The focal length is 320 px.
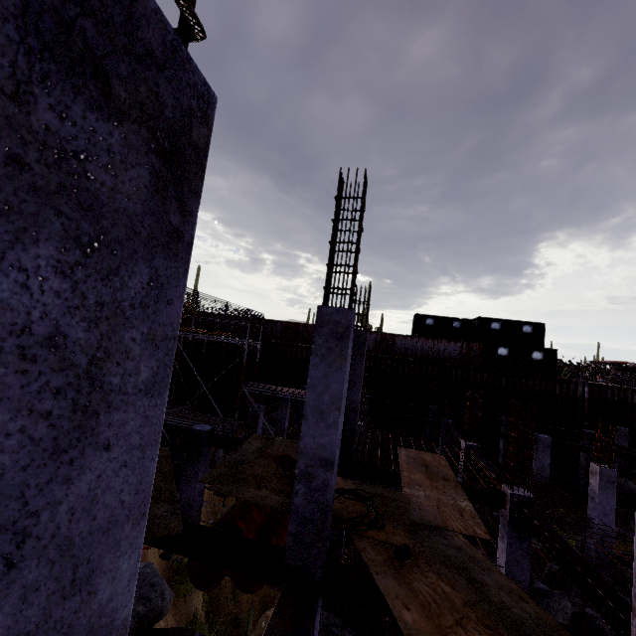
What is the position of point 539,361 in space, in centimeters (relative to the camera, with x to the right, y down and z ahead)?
(1995, 390, 2869)

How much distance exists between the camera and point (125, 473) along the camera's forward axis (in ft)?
2.42

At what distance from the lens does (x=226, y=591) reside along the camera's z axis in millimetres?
26484

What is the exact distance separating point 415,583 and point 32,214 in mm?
6476

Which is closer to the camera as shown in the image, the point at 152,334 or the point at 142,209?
the point at 142,209

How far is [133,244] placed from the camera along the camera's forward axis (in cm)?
69

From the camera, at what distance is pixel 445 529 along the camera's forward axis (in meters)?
6.63

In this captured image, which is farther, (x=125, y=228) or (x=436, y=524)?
(x=436, y=524)

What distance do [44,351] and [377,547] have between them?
6.79m

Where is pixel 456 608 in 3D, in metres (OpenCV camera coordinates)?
(1.98, 4.15, 4.54)

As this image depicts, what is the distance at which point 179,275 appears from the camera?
85 cm

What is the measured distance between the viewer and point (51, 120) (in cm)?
50

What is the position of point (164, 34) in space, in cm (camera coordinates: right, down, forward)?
(-34, -63, 71)

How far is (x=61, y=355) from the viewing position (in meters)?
0.56

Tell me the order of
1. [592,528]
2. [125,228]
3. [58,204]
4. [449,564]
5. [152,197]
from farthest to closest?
[592,528] → [449,564] → [152,197] → [125,228] → [58,204]

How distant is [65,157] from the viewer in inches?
20.8

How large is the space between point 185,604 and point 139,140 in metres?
28.6

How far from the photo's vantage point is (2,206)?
1.49 feet

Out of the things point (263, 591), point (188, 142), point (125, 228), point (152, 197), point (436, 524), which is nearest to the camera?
point (125, 228)

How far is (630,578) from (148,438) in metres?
19.3

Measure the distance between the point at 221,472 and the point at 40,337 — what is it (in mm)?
8630

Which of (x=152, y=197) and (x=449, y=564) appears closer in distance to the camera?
(x=152, y=197)

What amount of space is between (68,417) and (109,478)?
20cm
